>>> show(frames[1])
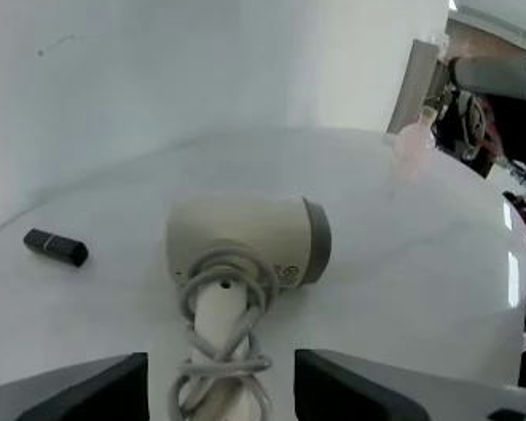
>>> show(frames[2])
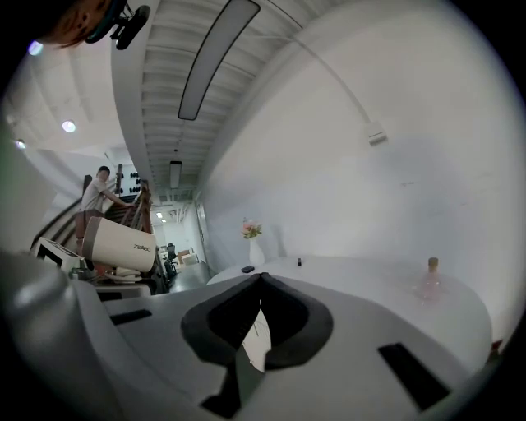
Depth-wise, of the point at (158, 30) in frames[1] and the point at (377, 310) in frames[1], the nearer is the point at (377, 310) in frames[1].
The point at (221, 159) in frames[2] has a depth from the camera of 169.5 cm.
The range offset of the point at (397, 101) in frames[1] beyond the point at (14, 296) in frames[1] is 59.9 cm.
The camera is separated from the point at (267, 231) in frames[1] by 16.0 cm.
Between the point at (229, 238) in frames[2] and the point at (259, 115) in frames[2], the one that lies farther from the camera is the point at (229, 238) in frames[2].
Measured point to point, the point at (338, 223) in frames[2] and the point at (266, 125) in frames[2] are 94.3 cm apart.
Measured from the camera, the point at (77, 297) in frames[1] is 16.0 cm away.
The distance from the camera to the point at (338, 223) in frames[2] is 61.0 cm.
